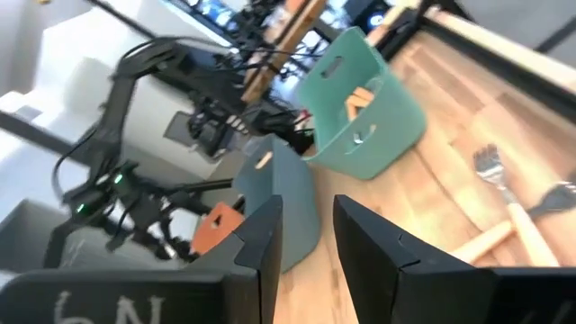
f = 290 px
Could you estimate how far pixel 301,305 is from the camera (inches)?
19.2 in
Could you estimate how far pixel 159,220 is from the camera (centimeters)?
61.5 cm
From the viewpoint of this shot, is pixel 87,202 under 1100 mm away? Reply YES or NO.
YES
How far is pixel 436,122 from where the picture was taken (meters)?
0.433 m
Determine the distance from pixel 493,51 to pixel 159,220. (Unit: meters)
0.648 m
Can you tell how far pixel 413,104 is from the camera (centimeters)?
42.6 cm
